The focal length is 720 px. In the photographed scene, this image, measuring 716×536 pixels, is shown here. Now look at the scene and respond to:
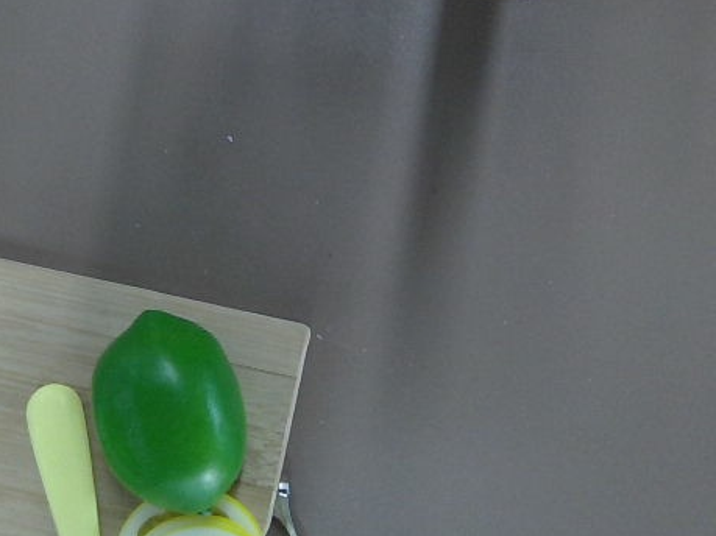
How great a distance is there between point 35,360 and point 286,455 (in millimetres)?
109

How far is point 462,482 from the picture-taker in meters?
0.307

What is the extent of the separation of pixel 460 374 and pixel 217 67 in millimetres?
167

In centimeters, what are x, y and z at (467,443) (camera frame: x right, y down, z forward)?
(4.5, 7.3, 30.7)

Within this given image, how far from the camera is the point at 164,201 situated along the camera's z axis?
30.3cm

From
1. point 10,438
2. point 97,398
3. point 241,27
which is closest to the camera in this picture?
point 97,398

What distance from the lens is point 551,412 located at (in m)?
0.309

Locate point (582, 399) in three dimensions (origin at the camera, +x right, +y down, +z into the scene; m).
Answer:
(0.094, 0.055, 0.310)

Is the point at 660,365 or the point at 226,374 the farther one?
the point at 660,365

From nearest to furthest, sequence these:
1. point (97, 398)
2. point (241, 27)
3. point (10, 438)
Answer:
1. point (97, 398)
2. point (10, 438)
3. point (241, 27)

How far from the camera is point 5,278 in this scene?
0.935ft

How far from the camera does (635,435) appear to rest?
1.020 feet

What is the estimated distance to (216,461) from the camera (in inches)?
9.72

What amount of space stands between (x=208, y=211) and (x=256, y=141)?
0.120ft

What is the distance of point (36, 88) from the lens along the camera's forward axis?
30.2cm

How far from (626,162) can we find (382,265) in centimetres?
11.3

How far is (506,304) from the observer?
1.016 feet

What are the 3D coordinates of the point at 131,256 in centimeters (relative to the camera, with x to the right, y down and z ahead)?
(-9.6, -0.5, 30.2)

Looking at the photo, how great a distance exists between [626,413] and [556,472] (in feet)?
0.126

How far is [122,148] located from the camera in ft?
0.995

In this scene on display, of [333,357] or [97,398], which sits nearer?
[97,398]

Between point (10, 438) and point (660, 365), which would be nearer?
point (10, 438)

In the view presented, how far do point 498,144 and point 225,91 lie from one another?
0.120 meters
